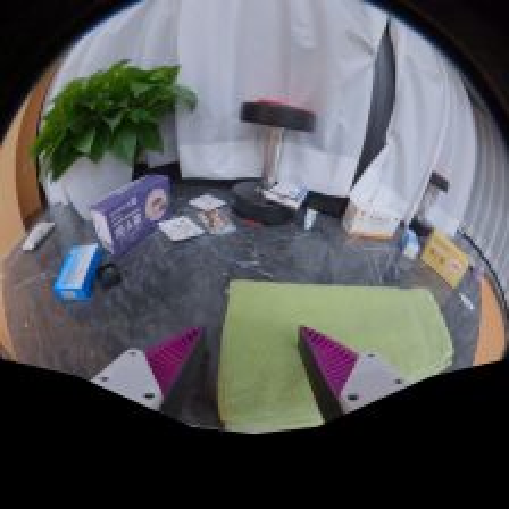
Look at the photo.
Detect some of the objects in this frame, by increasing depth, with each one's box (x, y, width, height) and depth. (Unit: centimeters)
- green towel: [218, 282, 234, 150], 16.8 cm
- black round cap: [98, 264, 25, 25], 25.1 cm
- purple box: [91, 175, 79, 82], 29.2 cm
- small flat packet: [159, 216, 46, 25], 38.1 cm
- black dumbbell: [232, 100, 84, 125], 40.8 cm
- small flat packet: [268, 182, 39, 18], 41.6 cm
- small blue white box: [402, 230, 18, 29], 41.6 cm
- small flat packet: [198, 209, 38, 25], 41.9 cm
- white orange box: [341, 200, 61, 41], 43.4 cm
- white tube: [304, 207, 14, 23], 45.5 cm
- small flat packet: [189, 193, 36, 18], 47.9 cm

